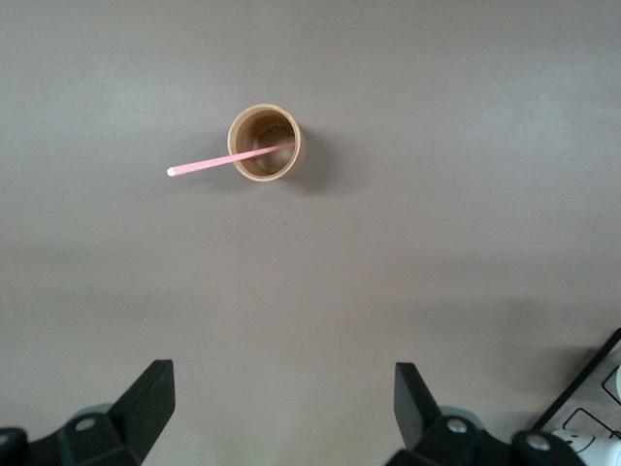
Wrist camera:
Q: Would the pale pink chopstick at (214, 162) have to move leftward in the picture to reach its centre?
A: No
Q: During a right-to-left gripper sweep in the camera's view, is the tan cup at (264, 125) reached before or after the gripper's present spot?
A: After
Q: During a right-to-left gripper sweep in the camera's view, is the tan cup at (264, 125) reached after or before the gripper's present spot?
A: After
